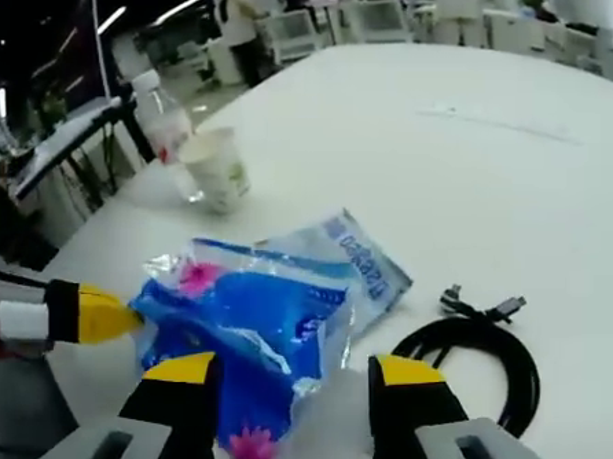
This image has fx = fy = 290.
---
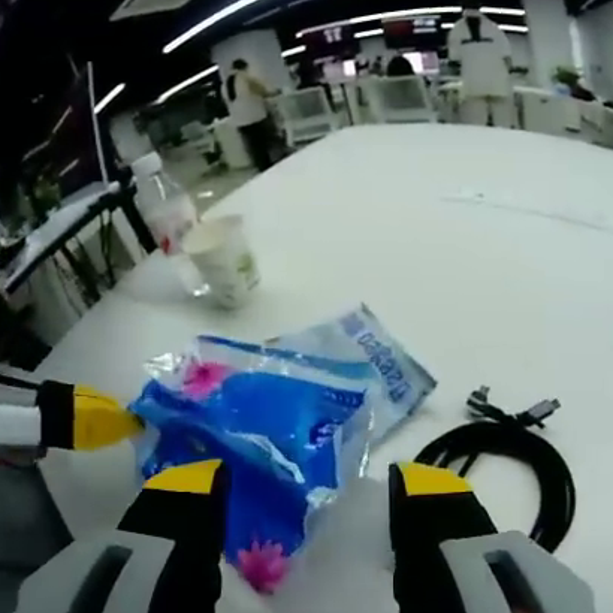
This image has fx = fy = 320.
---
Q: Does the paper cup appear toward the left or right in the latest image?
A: left
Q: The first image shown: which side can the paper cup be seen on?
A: left
